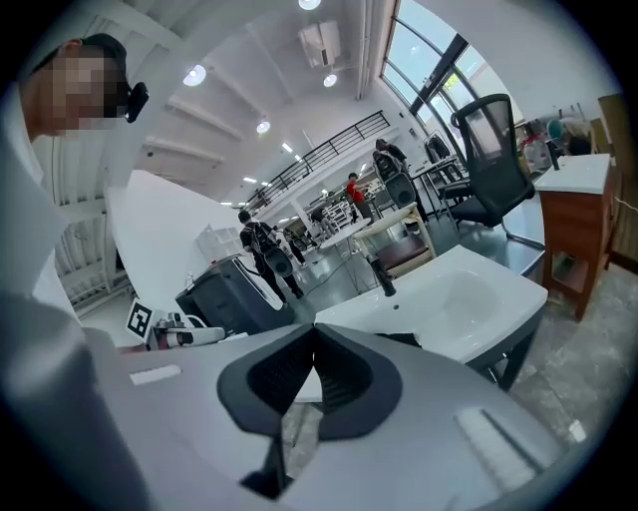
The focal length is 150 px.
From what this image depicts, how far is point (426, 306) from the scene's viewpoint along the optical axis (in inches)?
18.49

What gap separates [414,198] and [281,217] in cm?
533.7

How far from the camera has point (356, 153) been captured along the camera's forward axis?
4991mm

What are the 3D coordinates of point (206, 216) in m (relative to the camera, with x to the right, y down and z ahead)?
(-2.673, -0.903, 3.203)

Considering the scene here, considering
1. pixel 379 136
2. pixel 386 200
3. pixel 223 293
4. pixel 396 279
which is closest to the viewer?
pixel 396 279

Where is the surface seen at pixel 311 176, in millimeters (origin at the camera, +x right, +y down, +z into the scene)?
(-142, -2968, 5474)

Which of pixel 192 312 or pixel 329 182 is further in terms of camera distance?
pixel 329 182

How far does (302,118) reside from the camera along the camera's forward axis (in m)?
4.660

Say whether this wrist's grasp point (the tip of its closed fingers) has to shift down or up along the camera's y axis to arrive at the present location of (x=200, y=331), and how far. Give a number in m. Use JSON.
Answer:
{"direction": "down", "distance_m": 0.083}

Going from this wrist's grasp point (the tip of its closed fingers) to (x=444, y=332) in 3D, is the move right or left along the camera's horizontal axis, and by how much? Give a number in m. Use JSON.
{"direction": "right", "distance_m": 0.430}

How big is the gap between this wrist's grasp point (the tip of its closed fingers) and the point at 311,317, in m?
1.905

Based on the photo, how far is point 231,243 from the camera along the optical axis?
307.1 cm

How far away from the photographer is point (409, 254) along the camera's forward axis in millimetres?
834

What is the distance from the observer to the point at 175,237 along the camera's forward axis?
216.3 cm

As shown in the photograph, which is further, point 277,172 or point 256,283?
point 277,172

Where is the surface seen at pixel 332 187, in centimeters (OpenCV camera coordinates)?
(68.5, -260.1, 567.7)

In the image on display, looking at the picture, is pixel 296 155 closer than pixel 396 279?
No

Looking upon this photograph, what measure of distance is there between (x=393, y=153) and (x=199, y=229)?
3888mm

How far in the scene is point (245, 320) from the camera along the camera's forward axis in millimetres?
1344

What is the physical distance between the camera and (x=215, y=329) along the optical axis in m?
0.221

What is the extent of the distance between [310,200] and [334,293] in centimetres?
471.3

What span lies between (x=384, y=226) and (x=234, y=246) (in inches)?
126.36

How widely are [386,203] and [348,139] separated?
4009 mm

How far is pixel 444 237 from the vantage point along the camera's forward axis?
59.95 inches

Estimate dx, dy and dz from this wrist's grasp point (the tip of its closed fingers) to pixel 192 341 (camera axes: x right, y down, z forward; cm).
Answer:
(-19.9, 9.7, 8.3)

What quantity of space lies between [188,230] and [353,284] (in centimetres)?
326.2

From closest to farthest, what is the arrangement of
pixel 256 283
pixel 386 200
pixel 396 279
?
pixel 396 279
pixel 256 283
pixel 386 200
